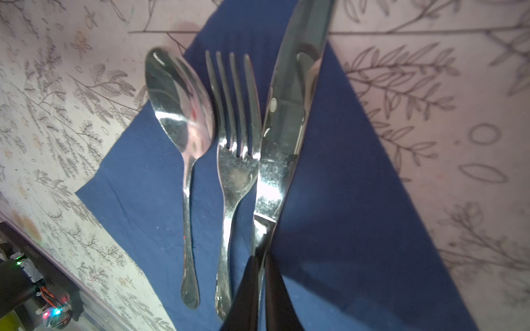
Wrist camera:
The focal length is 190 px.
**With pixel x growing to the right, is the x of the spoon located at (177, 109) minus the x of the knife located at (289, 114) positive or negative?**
negative

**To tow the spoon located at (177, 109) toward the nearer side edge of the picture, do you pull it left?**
yes

